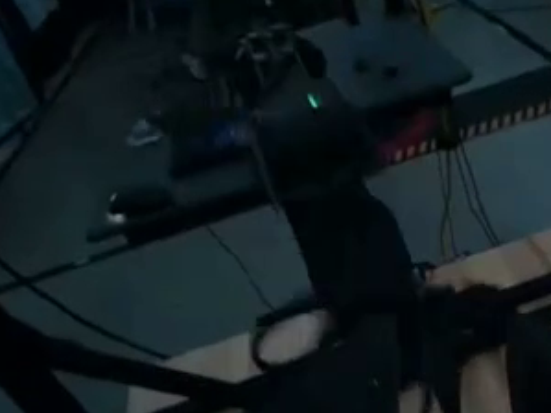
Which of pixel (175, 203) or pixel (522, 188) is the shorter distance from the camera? pixel (175, 203)
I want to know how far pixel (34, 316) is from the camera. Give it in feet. 9.4 feet
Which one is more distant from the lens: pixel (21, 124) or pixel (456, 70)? pixel (21, 124)
